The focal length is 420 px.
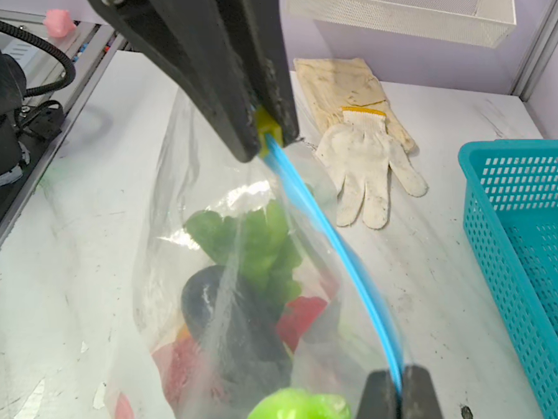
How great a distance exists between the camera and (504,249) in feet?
1.21

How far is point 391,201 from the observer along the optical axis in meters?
0.54

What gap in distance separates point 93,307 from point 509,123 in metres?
0.64

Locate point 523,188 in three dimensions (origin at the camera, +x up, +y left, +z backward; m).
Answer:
(0.022, -0.322, -0.496)

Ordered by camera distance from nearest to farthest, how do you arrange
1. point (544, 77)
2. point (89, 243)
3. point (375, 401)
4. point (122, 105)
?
1. point (375, 401)
2. point (89, 243)
3. point (122, 105)
4. point (544, 77)

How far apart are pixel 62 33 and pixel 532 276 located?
74.9 cm

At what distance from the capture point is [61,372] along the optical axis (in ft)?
1.38

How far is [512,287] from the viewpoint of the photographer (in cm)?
38.6

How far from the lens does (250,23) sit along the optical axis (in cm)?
12.0

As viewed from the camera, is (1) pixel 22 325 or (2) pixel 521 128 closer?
(1) pixel 22 325

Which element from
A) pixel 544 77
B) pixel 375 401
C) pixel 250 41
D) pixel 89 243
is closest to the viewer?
pixel 375 401

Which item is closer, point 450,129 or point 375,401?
point 375,401

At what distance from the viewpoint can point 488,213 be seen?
0.40 m

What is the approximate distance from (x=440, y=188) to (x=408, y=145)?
7.9cm

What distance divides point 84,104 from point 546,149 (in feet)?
1.99

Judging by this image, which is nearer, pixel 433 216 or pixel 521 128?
pixel 433 216

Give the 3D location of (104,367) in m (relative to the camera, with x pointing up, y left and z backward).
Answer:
(-0.119, 0.135, -0.420)

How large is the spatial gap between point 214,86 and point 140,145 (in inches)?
19.46

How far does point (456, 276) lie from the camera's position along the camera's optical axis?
0.47 metres

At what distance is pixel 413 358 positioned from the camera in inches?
16.43

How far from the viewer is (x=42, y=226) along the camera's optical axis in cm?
50.7

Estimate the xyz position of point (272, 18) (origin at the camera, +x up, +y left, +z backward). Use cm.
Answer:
(5.2, 0.1, -12.0)

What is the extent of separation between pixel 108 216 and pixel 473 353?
0.41 metres
